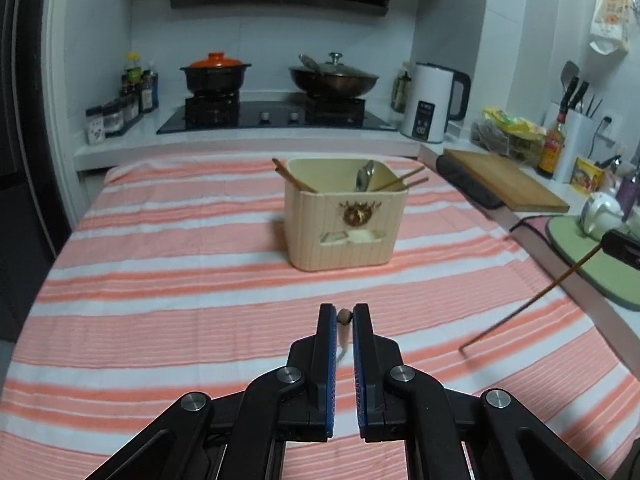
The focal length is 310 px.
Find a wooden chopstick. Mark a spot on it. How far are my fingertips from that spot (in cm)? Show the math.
Where the fingertips would meet: at (340, 315), depth: about 13.1 cm
Wooden chopstick: at (283, 173), depth: about 35.2 cm
Ahead = object depth - fingertip depth = 35.2 - 13.1 = 22.1 cm
Right of the fingertips: about -6.6 cm
Down from the fingertips: about -10.6 cm
Straight-line distance = sqrt(ahead^2 + right^2 + down^2) = sqrt(22.1^2 + (-6.6)^2 + (-10.6)^2) = 25.4 cm
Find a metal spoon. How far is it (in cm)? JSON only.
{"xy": [364, 175], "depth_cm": 49.3}
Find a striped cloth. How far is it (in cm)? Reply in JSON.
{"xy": [172, 290], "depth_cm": 36.6}
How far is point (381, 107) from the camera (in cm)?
128.6
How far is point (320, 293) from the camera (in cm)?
40.5
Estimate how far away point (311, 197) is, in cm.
37.5
